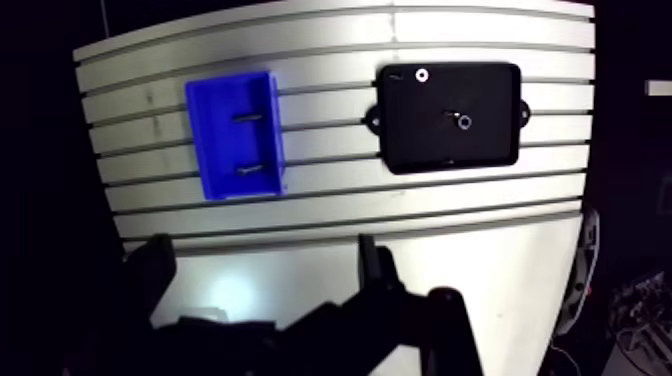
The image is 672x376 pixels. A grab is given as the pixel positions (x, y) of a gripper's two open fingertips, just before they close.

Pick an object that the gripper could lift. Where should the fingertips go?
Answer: [[253, 122], [297, 126]]

